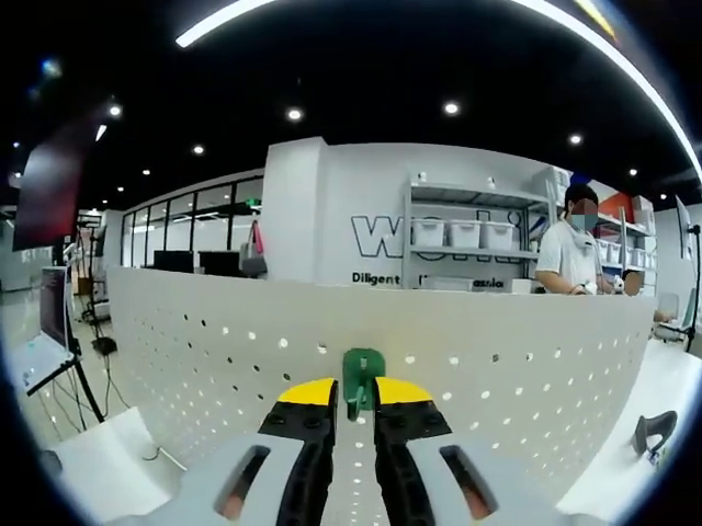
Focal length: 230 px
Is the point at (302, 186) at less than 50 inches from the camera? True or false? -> False
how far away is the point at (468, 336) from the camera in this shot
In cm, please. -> Roughly 11.4 centimetres.
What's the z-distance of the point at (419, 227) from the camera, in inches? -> The camera is 75.8 inches from the point at (419, 227).
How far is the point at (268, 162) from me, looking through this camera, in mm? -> Around 2470 millimetres.
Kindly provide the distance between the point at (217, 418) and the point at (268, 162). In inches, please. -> It comes to 113.6 inches.
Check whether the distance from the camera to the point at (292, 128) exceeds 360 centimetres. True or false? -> False
